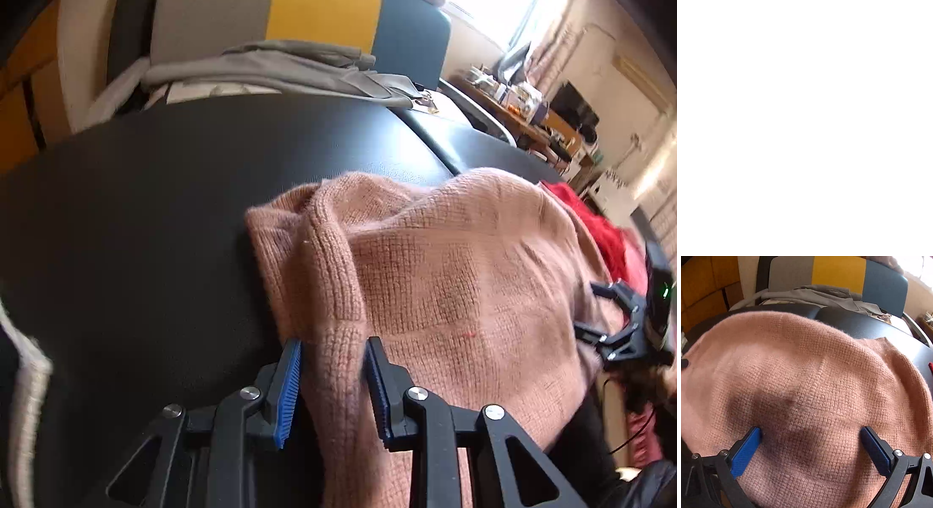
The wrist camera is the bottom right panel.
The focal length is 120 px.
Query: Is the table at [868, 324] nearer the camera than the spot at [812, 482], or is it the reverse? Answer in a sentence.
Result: I'd say the spot at [812, 482].
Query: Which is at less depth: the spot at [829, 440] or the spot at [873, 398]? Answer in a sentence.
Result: Pretty sure it's the spot at [829, 440].
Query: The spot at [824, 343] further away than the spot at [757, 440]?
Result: yes
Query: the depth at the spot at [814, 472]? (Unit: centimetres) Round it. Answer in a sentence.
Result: It's 8cm away.
